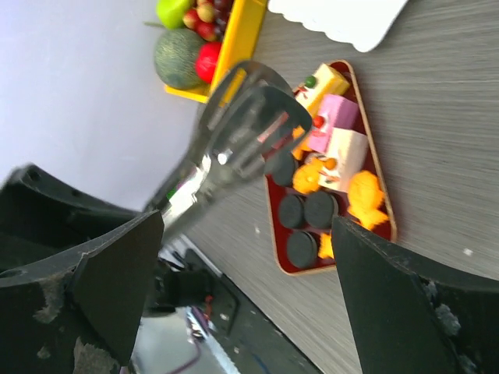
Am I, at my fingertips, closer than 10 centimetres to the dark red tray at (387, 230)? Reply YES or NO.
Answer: NO
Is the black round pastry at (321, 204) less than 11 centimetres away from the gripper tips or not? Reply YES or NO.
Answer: NO
